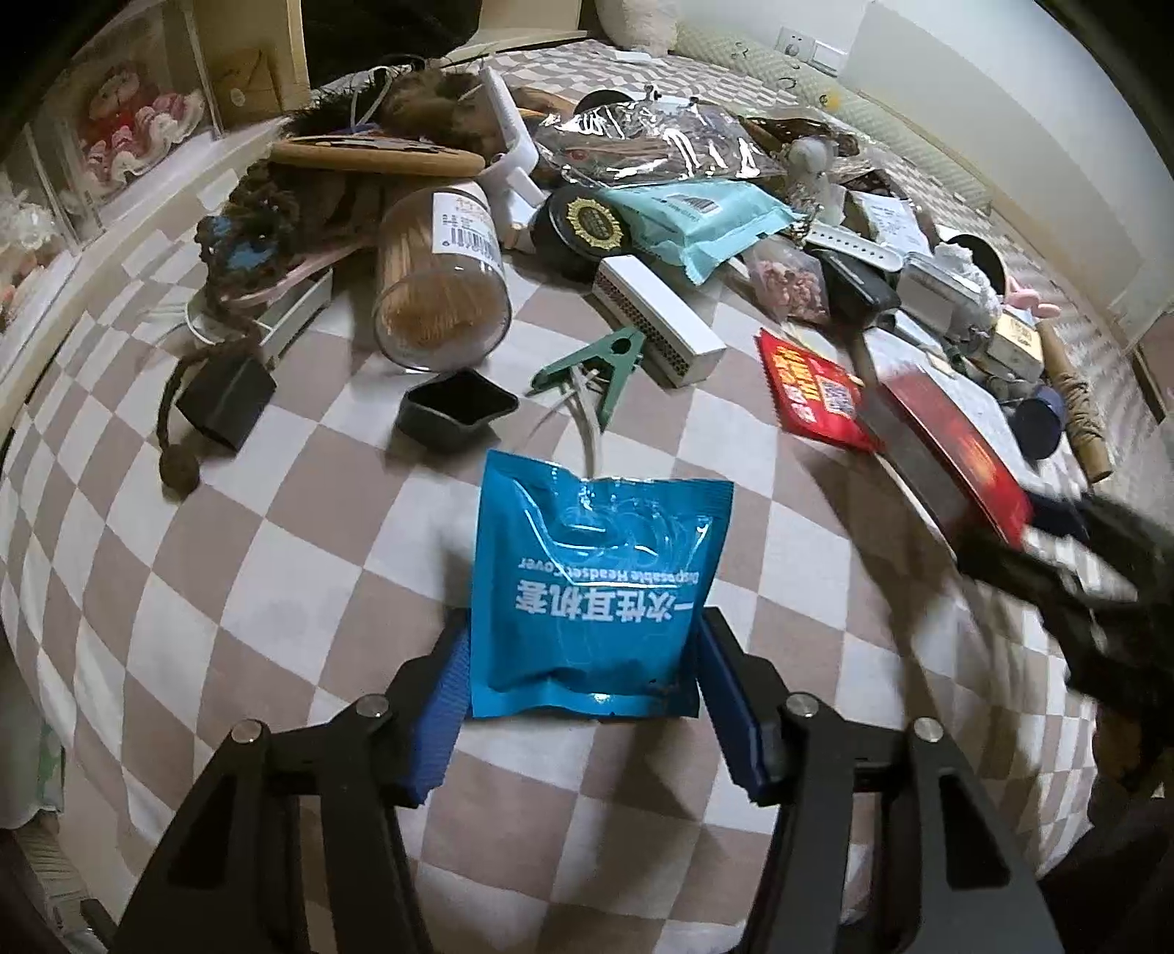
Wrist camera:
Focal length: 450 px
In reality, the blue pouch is 5.5 centimeters wide.
